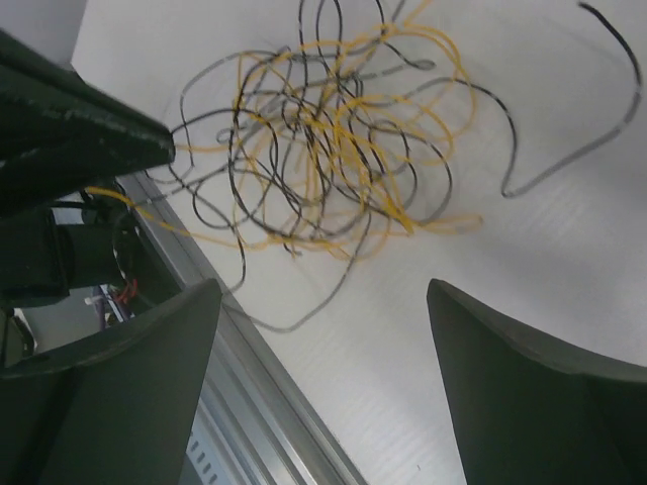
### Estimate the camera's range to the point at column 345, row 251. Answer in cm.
25.8 cm or so.

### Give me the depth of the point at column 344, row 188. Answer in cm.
25.6 cm.

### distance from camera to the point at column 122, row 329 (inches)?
3.7 in or so.

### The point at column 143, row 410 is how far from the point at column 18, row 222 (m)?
Close to 0.299 m.

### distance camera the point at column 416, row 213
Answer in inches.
Somewhere near 9.0 in.

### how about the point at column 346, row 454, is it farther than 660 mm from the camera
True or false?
false

